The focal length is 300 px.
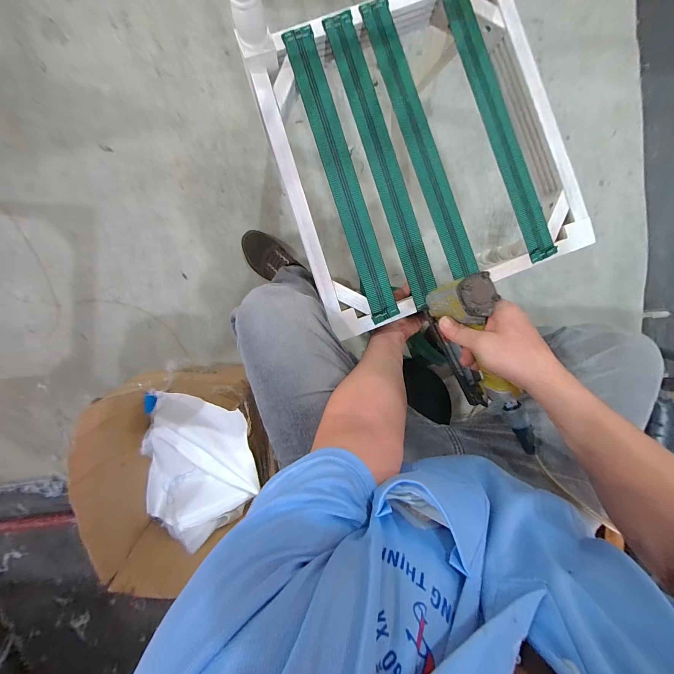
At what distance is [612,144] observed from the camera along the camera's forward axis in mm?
932

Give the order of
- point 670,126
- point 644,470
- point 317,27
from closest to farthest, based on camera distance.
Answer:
point 644,470 → point 317,27 → point 670,126

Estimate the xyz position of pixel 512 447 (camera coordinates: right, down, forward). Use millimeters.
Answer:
(254, 160, 438)

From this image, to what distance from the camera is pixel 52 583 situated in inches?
37.94

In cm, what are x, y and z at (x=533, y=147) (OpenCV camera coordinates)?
(33.3, -32.1, 51.2)

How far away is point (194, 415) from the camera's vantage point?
2.381 feet

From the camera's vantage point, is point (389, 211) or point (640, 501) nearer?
point (640, 501)

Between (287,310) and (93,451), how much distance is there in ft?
1.64

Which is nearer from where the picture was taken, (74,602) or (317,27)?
(317,27)

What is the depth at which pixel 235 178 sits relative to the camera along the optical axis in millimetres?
843

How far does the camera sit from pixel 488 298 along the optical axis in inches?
13.87

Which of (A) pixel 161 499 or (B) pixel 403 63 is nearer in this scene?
(B) pixel 403 63

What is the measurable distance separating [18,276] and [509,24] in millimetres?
1209

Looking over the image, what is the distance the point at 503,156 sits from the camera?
0.49 meters

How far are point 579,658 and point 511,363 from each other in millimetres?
230

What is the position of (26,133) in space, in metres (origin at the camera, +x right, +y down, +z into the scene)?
(-0.792, -0.518, 0.771)

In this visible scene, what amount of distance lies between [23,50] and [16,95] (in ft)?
0.37

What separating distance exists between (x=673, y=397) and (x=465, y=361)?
0.46m

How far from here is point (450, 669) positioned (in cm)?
15.0

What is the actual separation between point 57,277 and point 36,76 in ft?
1.65

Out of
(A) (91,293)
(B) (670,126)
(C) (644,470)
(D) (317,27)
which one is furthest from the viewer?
(B) (670,126)

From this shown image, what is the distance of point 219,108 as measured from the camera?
2.718 ft

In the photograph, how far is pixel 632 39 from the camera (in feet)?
2.91
